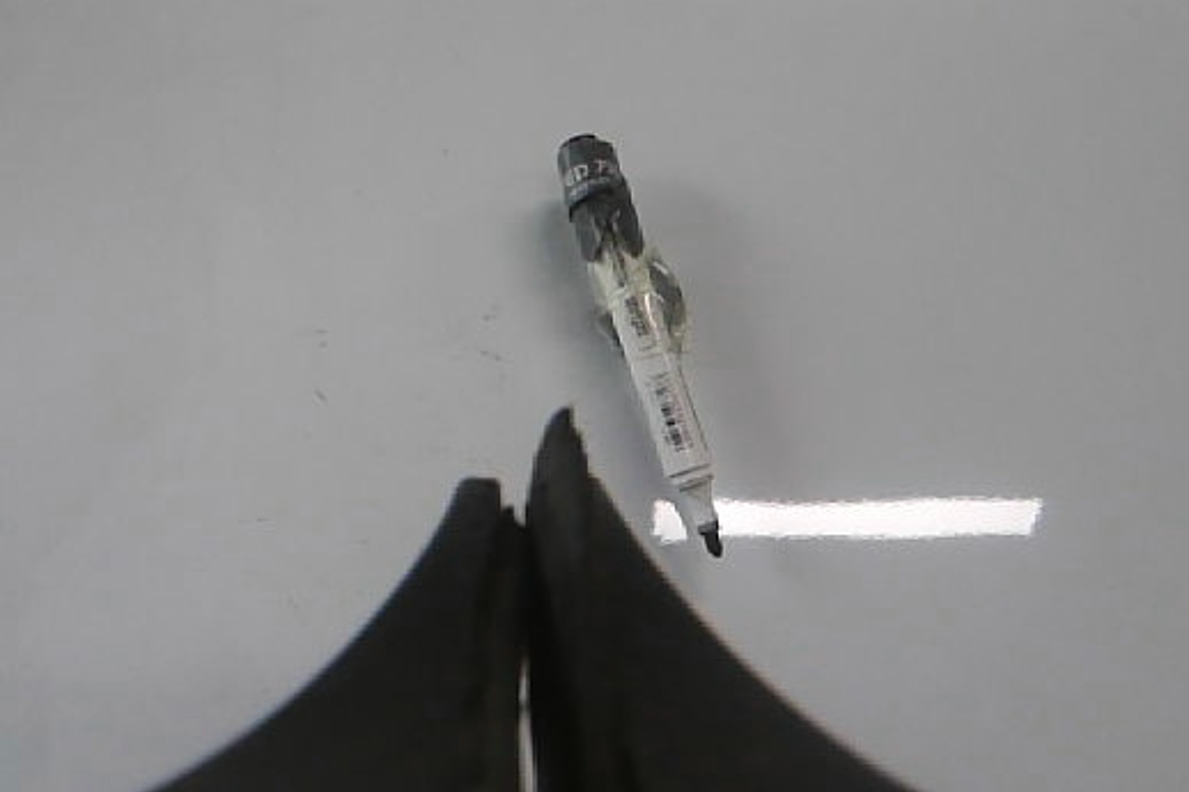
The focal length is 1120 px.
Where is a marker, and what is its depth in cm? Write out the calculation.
Pixel: (636, 292)
Opposite edges: (574, 137), (710, 478)
Span in pixels = sqrt((710 - 574)**2 + (478 - 137)**2) = 367 px
Physical span ~ 11.5 cm
Distance = focal length * physical span / span in pixels = 1120 * 11.5 / 367 = 35.1 cm
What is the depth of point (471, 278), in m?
0.38
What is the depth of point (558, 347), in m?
0.37
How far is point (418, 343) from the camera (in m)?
0.37
